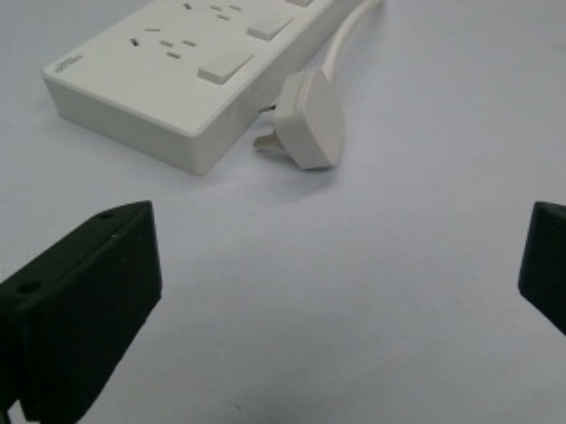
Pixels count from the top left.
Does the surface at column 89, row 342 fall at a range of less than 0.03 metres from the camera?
no
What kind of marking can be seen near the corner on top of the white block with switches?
There is a small patch of grey printed lettering near the corner.
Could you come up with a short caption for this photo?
Power strip on a white surface
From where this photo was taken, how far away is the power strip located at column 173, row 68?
0.194 metres
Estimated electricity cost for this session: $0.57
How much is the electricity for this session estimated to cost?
The electricity is estimated to cost $0.57.
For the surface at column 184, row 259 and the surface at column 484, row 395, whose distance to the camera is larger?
the surface at column 184, row 259
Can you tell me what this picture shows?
A white power strip with switches and a white plug on a cable lie on a pale surface, with dark gripper fingers at the left and right edges.
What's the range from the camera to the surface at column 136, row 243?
0.086 metres
